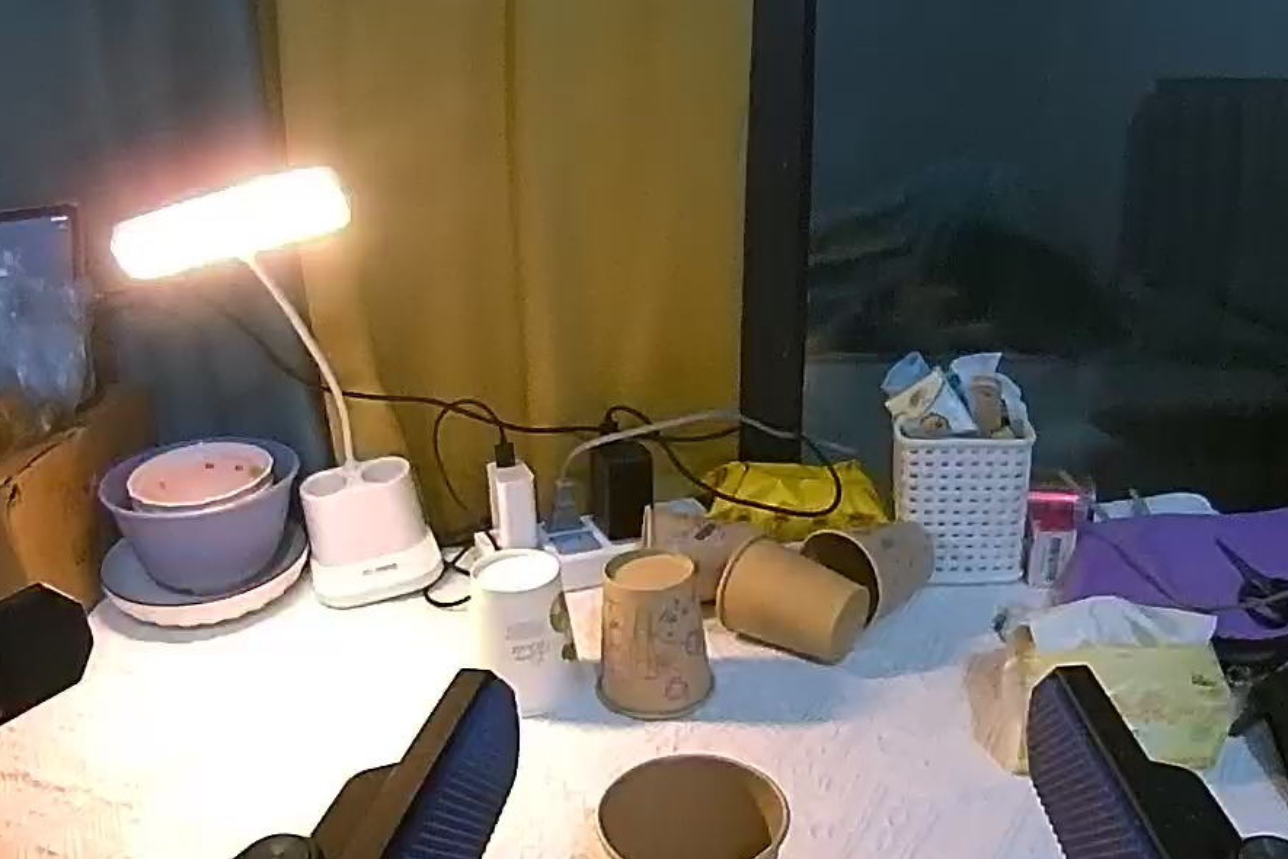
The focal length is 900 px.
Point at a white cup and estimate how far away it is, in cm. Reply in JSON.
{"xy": [513, 588], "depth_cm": 48.8}
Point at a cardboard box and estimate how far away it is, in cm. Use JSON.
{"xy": [37, 508], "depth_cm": 46.3}
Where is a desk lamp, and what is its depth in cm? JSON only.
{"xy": [367, 535], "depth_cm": 63.3}
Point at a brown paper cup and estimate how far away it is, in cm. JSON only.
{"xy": [692, 832], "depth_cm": 35.0}
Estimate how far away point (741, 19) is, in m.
0.554
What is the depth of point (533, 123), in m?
0.574
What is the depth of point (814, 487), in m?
0.671
